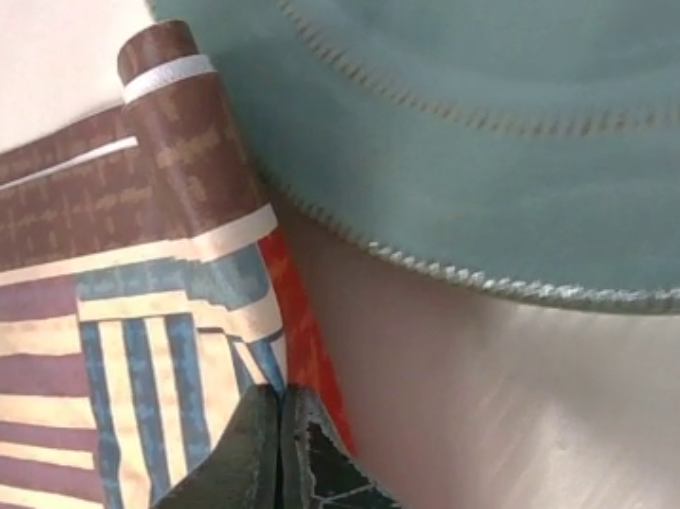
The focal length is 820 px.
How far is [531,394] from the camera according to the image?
0.513 feet

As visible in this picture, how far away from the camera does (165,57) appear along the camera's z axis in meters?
0.139

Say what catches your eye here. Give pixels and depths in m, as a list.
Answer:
- striped woven placemat (19,345): 0.279 m

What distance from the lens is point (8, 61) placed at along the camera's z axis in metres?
0.269

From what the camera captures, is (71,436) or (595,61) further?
(71,436)

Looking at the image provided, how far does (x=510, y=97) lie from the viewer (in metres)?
0.140

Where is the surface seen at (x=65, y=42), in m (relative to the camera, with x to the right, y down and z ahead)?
(-0.083, -0.063, 0.245)

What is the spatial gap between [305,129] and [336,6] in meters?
0.025

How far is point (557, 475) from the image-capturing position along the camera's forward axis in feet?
0.507

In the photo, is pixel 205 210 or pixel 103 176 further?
pixel 103 176

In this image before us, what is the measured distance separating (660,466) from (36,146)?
0.205 metres

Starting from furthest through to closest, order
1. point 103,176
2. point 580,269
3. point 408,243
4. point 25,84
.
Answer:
point 25,84
point 103,176
point 408,243
point 580,269

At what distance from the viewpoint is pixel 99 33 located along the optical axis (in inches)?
9.18

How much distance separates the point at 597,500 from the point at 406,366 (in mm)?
46

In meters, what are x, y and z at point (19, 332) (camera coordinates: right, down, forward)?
(-0.112, 0.027, 0.279)

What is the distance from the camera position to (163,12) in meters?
0.183

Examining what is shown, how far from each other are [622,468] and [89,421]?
0.560 feet

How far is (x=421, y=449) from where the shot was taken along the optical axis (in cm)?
17.4
